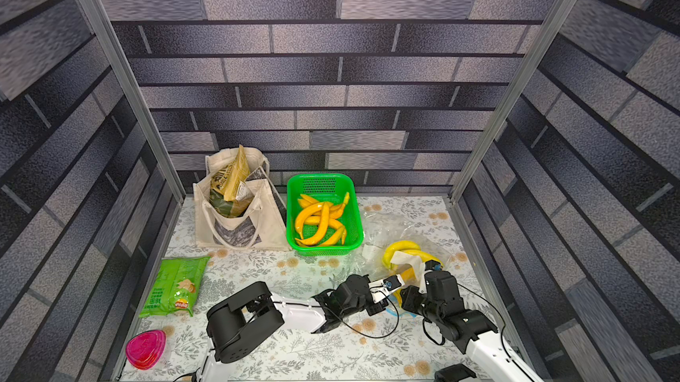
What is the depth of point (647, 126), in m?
0.557
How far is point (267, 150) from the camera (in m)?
1.110
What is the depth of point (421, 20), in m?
0.783
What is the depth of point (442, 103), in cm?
96.5
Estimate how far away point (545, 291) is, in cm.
80.1
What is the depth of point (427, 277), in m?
0.662
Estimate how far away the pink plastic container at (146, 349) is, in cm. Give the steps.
Endpoints: (146, 329), (146, 369)
Real size ≈ 9.9 cm
Size in the image = 369 − 329 = 40 px
Focal length ≈ 290 px
Depth = focal length × real size / size in the image = 290 × 9.9 / 40 = 71.8 cm
